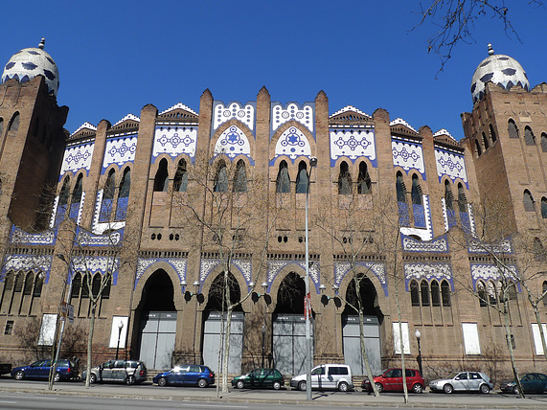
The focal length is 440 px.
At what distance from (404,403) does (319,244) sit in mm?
12020

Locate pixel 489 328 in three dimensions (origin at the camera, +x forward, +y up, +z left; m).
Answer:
(25.39, -7.05, -12.33)

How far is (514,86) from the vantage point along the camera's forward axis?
3273 cm

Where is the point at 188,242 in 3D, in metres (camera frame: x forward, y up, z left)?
(26.31, -2.27, 5.11)

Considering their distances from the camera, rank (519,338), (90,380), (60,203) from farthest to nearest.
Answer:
1. (60,203)
2. (519,338)
3. (90,380)

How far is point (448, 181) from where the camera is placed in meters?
31.0

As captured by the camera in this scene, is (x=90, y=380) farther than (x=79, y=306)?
No

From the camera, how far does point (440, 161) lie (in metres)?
31.4

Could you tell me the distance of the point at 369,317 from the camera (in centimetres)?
2672

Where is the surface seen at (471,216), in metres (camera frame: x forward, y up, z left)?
(30.30, -0.75, -13.55)

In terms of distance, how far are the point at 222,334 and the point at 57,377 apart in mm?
8649

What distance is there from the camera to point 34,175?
97.6 feet

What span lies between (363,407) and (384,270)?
40.7 ft

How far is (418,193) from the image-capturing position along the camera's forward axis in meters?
29.8

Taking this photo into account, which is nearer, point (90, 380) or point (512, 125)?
point (90, 380)

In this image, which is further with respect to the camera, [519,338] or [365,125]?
[365,125]

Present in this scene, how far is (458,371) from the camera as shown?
24.1 metres

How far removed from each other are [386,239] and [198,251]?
11237 mm

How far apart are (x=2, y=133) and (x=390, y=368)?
28789 mm

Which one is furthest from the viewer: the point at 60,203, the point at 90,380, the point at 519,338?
the point at 60,203

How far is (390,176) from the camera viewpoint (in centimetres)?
2855

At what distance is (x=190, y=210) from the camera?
1056 inches

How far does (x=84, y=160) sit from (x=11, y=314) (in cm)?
1120
